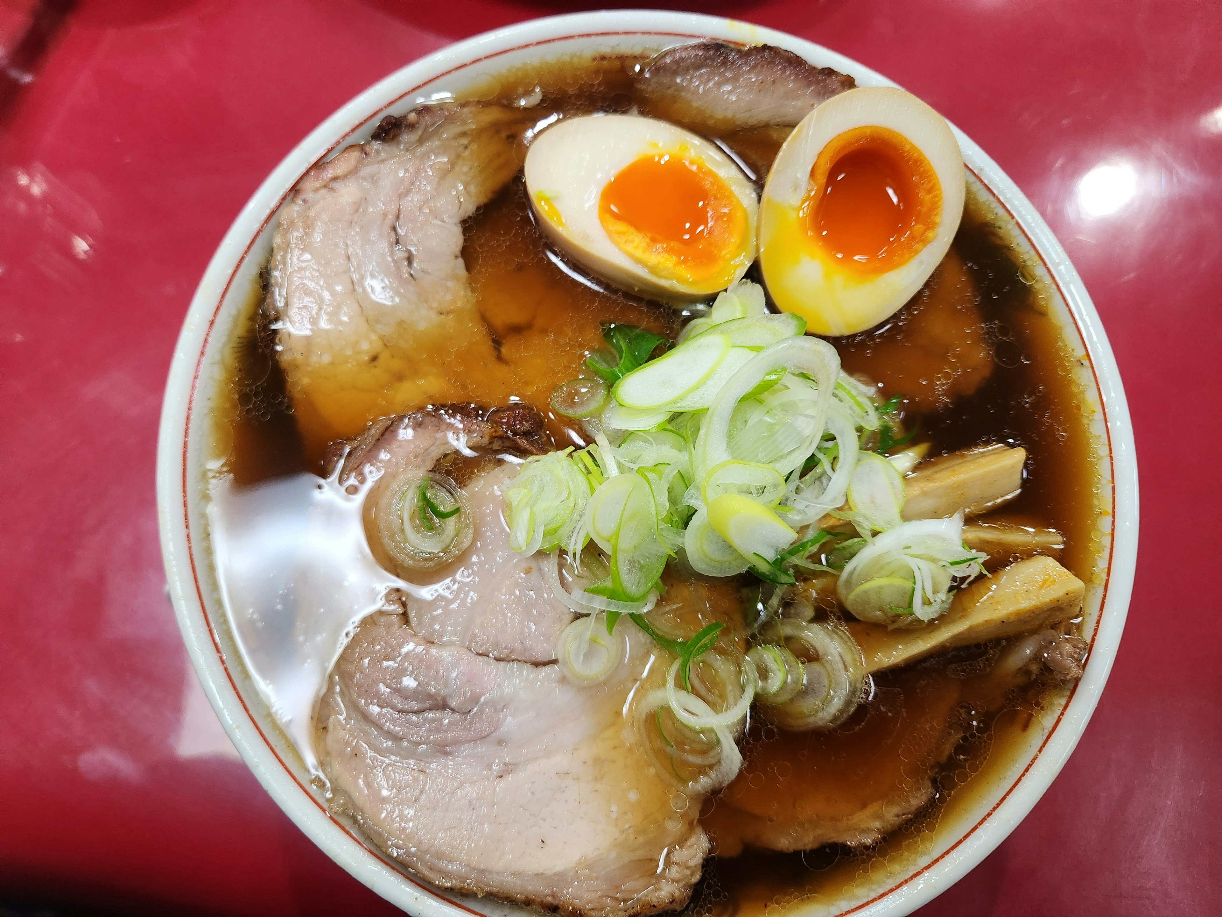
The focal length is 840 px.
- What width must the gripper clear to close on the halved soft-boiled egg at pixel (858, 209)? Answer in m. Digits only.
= 0.042
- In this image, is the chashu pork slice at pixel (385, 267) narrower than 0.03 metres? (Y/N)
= N.
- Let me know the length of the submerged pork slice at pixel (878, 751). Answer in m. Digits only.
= 0.088
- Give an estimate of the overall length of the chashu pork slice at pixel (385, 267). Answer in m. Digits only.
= 0.083
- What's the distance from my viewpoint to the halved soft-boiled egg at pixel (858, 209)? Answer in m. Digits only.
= 0.183
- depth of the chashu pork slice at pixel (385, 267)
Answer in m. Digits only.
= 0.185
